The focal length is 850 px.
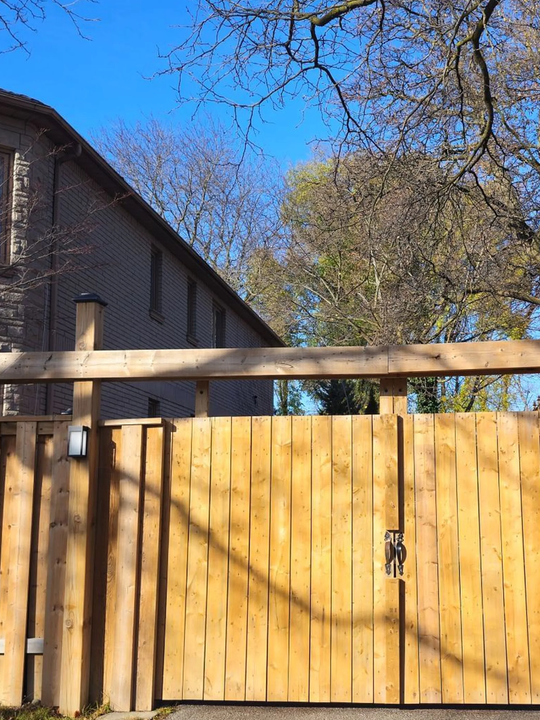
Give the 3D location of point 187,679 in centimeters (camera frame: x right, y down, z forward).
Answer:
(-55, 215, 575)

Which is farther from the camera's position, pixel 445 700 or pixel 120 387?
pixel 120 387

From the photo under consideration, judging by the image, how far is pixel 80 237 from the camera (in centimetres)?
1314

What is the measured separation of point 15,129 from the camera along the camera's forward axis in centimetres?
1228

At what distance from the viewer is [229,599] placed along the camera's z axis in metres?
5.78

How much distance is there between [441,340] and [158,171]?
39.5 feet

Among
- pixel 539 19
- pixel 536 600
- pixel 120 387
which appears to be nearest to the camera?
pixel 536 600

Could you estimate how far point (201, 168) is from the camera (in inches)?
1126

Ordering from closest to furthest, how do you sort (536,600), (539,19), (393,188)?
1. (536,600)
2. (393,188)
3. (539,19)

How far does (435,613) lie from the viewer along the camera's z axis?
553 centimetres

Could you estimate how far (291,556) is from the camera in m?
5.76

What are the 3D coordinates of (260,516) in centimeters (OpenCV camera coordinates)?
(-6, 108, 585)

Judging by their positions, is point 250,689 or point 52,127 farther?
point 52,127

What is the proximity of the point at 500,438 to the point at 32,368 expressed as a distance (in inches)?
129

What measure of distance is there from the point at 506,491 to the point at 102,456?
2782 millimetres

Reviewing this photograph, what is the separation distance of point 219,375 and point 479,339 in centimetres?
2058

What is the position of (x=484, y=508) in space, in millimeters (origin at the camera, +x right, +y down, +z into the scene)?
(1438, 995, 5561)

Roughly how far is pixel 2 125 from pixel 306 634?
30.2 ft

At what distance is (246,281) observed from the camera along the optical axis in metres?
29.3

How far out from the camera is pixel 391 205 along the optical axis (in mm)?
13843

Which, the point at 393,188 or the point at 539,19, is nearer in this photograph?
the point at 393,188

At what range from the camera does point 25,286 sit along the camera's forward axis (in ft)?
35.8

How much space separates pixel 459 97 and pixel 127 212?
966 cm
